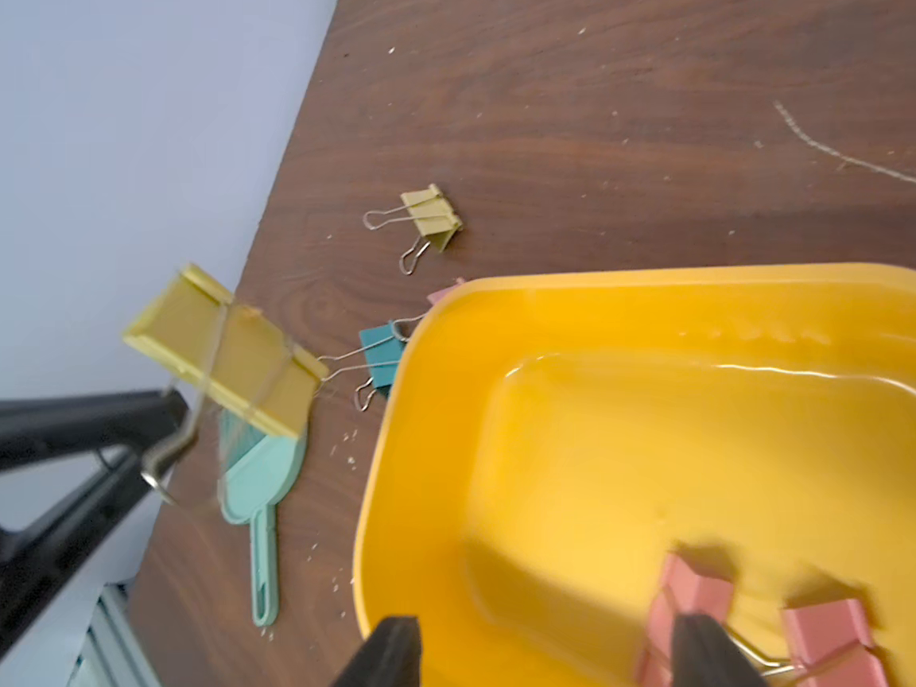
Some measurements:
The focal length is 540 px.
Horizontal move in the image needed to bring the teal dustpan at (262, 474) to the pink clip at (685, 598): right.
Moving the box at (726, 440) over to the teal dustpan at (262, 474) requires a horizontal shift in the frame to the left.
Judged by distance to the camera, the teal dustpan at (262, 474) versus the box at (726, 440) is farther.
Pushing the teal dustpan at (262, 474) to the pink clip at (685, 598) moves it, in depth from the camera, closer
